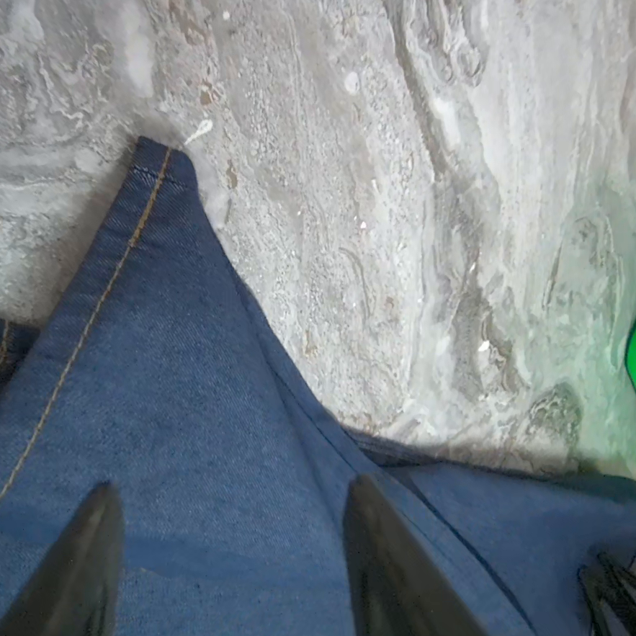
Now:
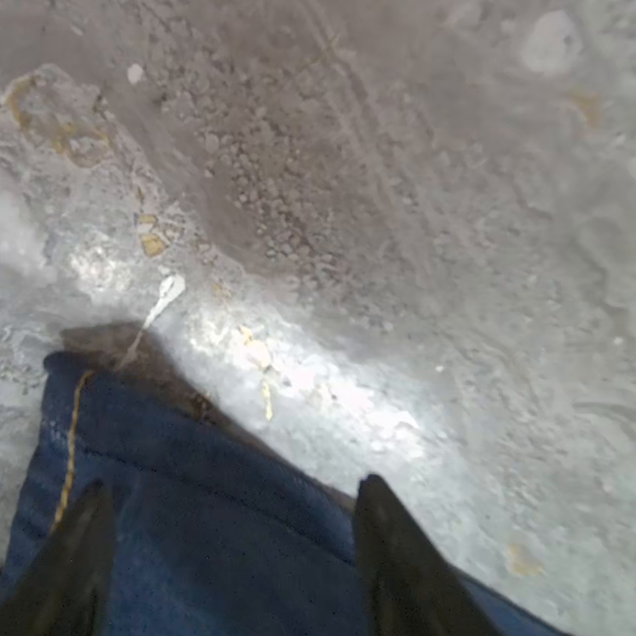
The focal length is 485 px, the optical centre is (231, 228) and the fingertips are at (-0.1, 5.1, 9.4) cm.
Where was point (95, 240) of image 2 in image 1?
[179, 83]
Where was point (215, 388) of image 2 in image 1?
[205, 194]
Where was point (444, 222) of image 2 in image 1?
[313, 139]
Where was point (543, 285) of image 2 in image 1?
[337, 182]
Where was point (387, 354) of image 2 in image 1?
[281, 198]
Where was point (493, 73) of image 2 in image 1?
[336, 84]
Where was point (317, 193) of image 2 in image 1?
[275, 105]
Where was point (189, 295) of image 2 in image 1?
[212, 134]
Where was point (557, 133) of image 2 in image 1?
[349, 117]
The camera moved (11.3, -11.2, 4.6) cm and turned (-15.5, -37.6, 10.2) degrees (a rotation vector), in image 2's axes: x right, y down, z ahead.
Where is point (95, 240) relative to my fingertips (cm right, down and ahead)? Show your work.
Same point in image 1: (179, 83)
Lens distortion: small
Without the rotation = (179, 83) rotated by (15.5, 37.6, -10.2) degrees = (495, -137)
Parallax in x = 495 − 95 = 400 px
Pixels from centre = 495 − 231 = 264 px
Depth = (focal length × move right − pixels from centre × move ahead) ÷ parallax = (485 × 11.3 − 264 × 4.6) ÷ 400 = (5480.5 − 1214.4) ÷ 400 = 4266.1 ÷ 400 = 10.7 cm
Right of the camera = (x − centre x) × depth ÷ focal length = (95 − 231) × 10.7 ÷ 485 = -3.0 cm
Down from the camera = (y − centre y) × depth ÷ focal length = (240 − 228) × 10.7 ÷ 485 = 0.3 cm
From the fingertips = (right, down, depth) − fingertips = (-3.0, 0.3, 10.7) − (-0.1, 5.1, 9.4) = (-2.9, -4.8, 1.3) cm
Would closing now pinch that exact spot? no
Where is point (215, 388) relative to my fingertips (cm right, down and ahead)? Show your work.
Same point in image 1: (205, 194)
Lens distortion: small
Without the rotation = (205, 194) rotated by (15.5, 37.6, -10.2) degrees = (553, 1)
Parallax in y = 1 − 388 = -387 px
Pixels from centre = 1 − 228 = -227 px
Depth = (focal length × move down − pixels from centre × move ahead) ÷ parallax = (485 × (-11.2) − (-227) × 4.6) ÷ (-387) = (-5432 − (-1044.2)) ÷ (-387) = -4387.8 ÷ (-387) = 11.3 cm
Right of the camera ≈ -0.4 cm
Down from the camera ≈ 3.5 cm
From the fingertips = (right, down, depth) − fingertips = (-0.4, 3.5, 11.3) − (-0.1, 5.1, 9.4) = (-0.3, -1.6, 1.9) cm
Would closing now pinch that exact spot? no
